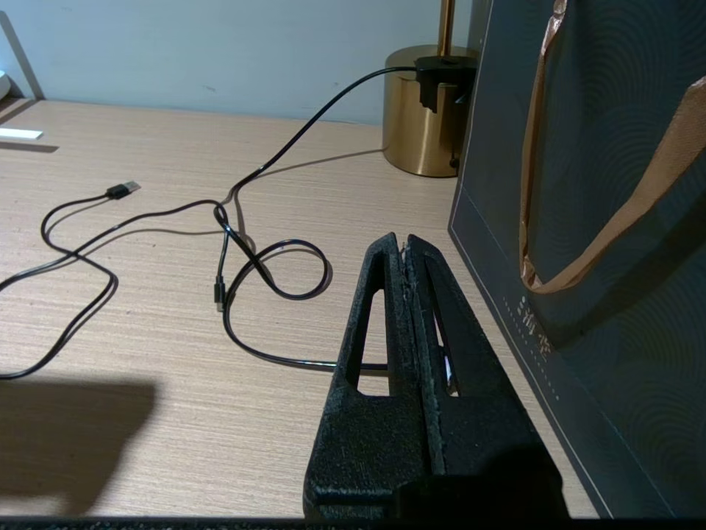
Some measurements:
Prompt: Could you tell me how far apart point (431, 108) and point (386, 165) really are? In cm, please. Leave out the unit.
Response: 8.9

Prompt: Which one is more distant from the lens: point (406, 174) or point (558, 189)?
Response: point (406, 174)

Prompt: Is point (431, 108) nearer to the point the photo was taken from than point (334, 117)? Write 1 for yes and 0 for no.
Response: 1

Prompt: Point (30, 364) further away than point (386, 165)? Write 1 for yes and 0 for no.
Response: 0

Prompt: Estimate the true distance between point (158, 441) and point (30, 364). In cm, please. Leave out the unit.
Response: 12.6

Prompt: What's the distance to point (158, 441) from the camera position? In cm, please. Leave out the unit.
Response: 30.4

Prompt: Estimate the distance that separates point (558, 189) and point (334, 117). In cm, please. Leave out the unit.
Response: 44.3

